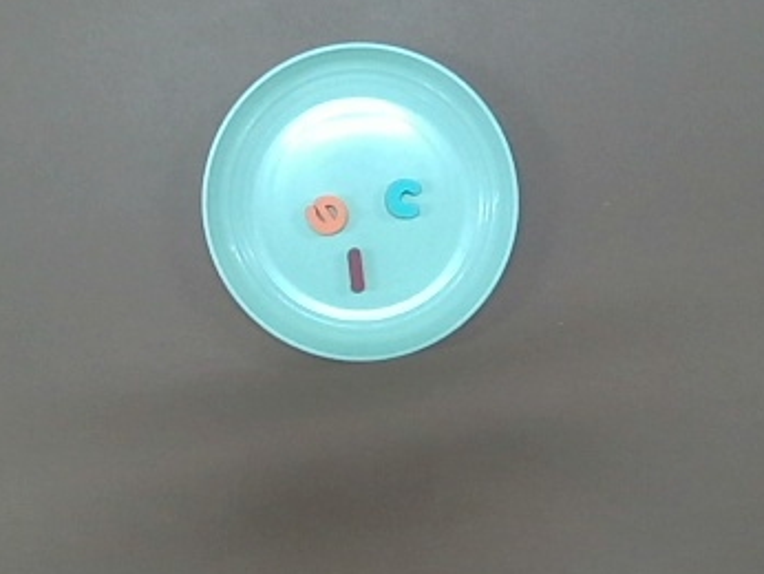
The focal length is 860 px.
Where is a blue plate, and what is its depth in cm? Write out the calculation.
Location: (358, 175)
Edge pixels: (361, 45), (361, 360)
Apparent size = 360 - 45 = 315 px
True size: about 19.7 cm
Depth = focal length * true size / apparent size = 860 * 19.7 / 315 = 53.8 cm
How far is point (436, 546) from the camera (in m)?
0.595
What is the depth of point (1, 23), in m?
0.538
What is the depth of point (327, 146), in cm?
54.6
